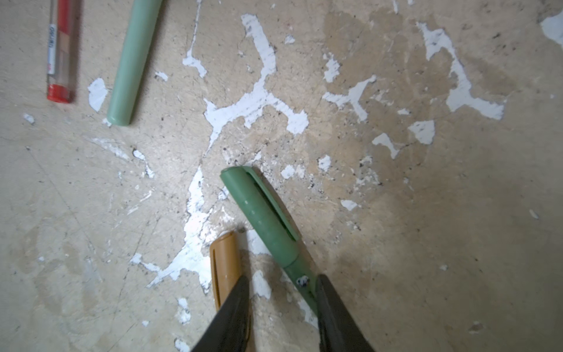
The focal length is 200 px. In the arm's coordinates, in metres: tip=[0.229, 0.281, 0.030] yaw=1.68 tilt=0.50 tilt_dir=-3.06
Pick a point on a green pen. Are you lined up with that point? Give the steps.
Green pen: at (257, 203)
Spot straight below the gripper: (281, 270)
Offset right in the image ≈ -0.013 m
Offset up in the image ≈ 0.037 m
Image right, in the arm's axes = (cos(yaw), sin(yaw)) = (cos(1.68), sin(1.68)) = (-0.109, 0.994)
Image up, in the arm's axes = (-sin(yaw), cos(yaw)) = (-0.994, -0.109)
Move = offset right × image right + offset up × image up = -0.013 × (-0.109, 0.994) + 0.037 × (-0.994, -0.109) = (-0.035, -0.017) m
Target = tip + move = (0.229, 0.281) + (-0.035, -0.017) = (0.194, 0.264) m
Length of the move = √((-0.035)² + (-0.017)²) = 0.039 m
Lined up (within 0.02 m)? 0.039 ≥ 0.02, so no
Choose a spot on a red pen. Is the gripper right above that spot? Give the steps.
Red pen: at (61, 25)
Spot straight below the gripper: (281, 270)
Offset right in the image ≈ -0.123 m
Offset up in the image ≈ 0.127 m
Image right, in the arm's axes = (cos(yaw), sin(yaw)) = (cos(1.68), sin(1.68)) = (-0.109, 0.994)
Image up, in the arm's axes = (-sin(yaw), cos(yaw)) = (-0.994, -0.109)
Move = offset right × image right + offset up × image up = -0.123 × (-0.109, 0.994) + 0.127 × (-0.994, -0.109) = (-0.113, -0.136) m
Target = tip + move = (0.229, 0.281) + (-0.113, -0.136) = (0.116, 0.145) m
Length of the move = √((-0.113)² + (-0.136)²) = 0.177 m
Lined up (within 0.02 m)? 0.177 ≥ 0.02, so no
